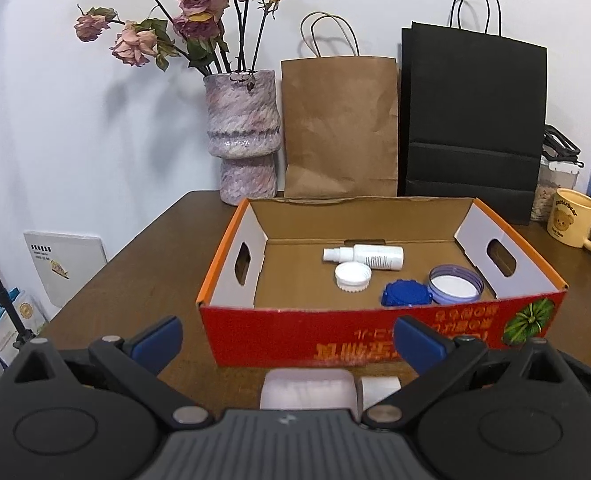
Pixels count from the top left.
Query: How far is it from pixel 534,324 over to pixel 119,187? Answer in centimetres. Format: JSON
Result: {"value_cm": 87.9}
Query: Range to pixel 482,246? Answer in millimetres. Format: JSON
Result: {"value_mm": 388}
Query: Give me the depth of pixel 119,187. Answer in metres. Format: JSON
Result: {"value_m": 0.763}
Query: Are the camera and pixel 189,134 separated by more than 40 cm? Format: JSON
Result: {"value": true}
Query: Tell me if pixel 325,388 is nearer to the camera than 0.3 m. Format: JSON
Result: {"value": true}
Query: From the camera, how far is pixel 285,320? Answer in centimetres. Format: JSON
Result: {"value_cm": 24.1}
